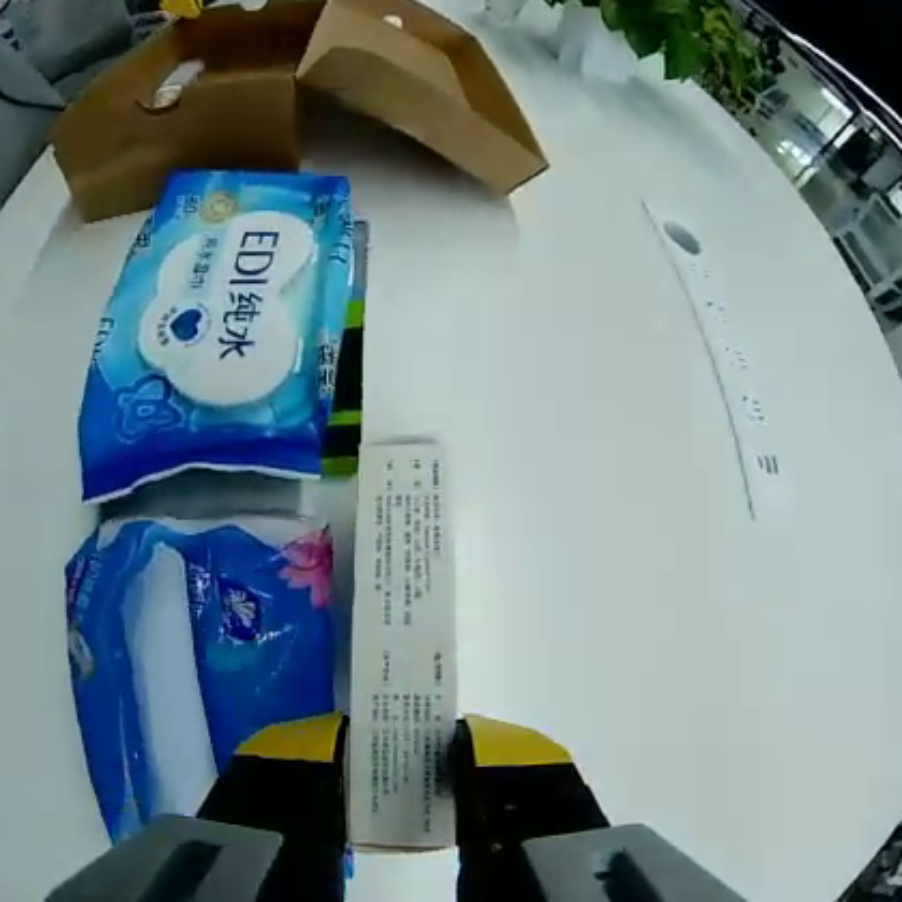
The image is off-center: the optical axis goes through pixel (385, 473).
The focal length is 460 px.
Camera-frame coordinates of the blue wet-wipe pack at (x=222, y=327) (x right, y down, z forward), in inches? (-2.9, -2.9, 6.5)
